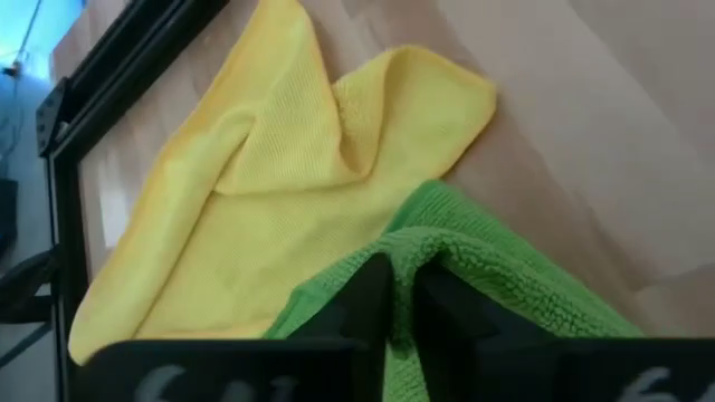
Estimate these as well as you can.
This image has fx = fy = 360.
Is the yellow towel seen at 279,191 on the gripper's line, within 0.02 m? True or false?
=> false
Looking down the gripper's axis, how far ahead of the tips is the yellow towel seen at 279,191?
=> 10.3 cm
